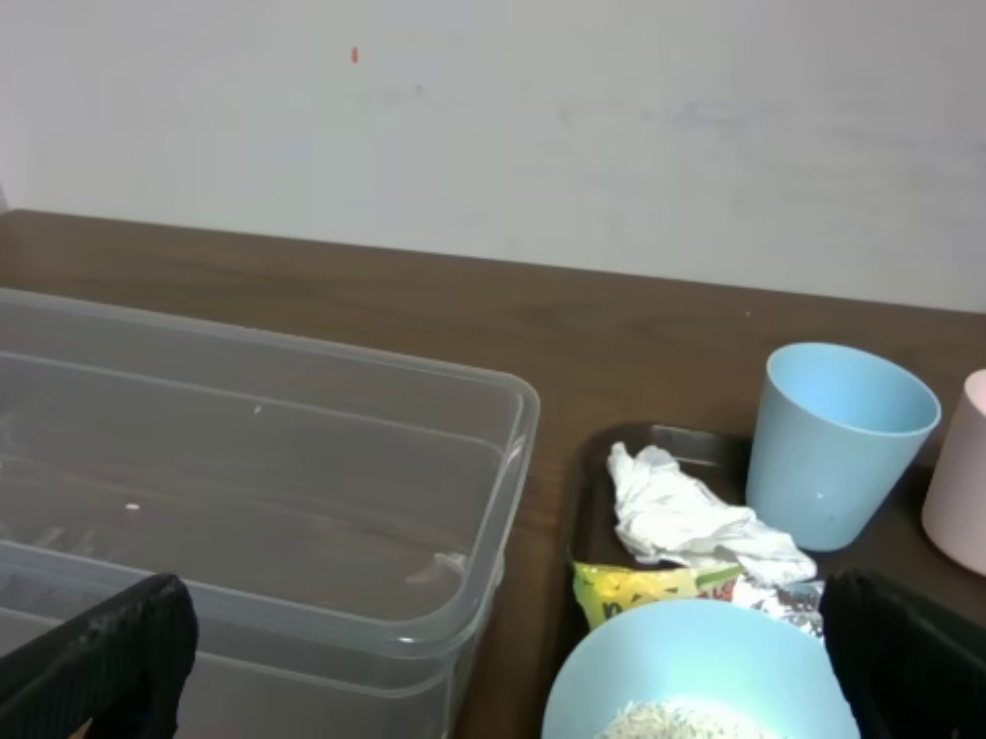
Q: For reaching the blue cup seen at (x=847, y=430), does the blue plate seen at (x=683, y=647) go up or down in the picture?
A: up
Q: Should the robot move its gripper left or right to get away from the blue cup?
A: left
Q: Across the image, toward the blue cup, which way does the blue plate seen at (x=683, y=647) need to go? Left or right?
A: right
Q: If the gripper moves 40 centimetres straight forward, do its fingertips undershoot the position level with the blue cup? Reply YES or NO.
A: NO
